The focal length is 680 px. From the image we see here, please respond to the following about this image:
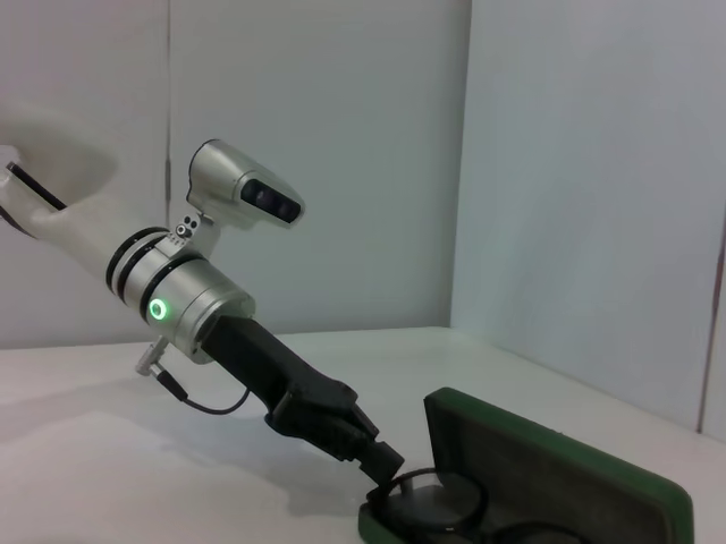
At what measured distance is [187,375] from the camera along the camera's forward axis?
64.5cm

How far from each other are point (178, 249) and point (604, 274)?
406 mm

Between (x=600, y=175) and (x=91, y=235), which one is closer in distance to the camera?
(x=91, y=235)

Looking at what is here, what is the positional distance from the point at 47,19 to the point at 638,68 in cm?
52.3

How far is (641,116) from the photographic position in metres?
0.582

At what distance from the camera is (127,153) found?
0.682 meters

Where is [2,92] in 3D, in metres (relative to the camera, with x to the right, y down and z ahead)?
(-0.331, -0.163, 0.623)

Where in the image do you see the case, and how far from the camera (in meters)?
[543, 469], 0.344 meters

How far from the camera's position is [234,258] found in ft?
2.502

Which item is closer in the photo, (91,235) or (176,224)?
(91,235)

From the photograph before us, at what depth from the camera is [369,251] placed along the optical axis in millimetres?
844

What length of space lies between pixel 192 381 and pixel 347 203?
29.3 cm

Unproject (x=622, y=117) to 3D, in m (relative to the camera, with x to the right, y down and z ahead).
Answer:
(0.218, -0.136, 0.602)

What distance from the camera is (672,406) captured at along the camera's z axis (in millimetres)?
582

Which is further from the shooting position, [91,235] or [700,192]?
[700,192]

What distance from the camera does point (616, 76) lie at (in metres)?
0.604

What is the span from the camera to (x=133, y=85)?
0.671 meters

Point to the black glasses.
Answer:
(438, 504)

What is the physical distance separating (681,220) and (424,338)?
36.4cm
